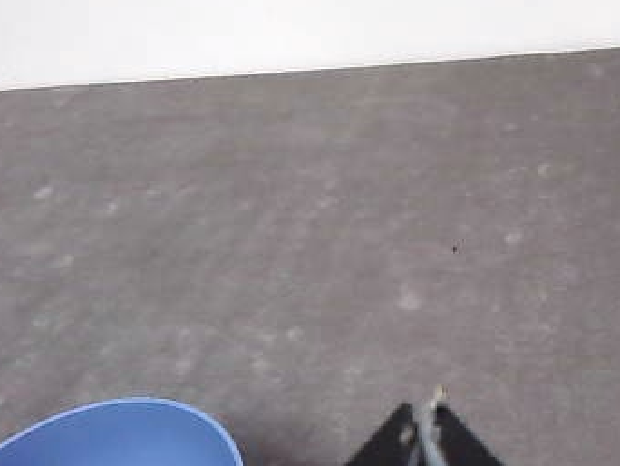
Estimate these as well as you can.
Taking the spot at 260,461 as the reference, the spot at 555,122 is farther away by 21.0 cm.
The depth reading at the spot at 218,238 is 62.7 cm.
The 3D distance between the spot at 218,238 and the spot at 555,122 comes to 28.7 cm.
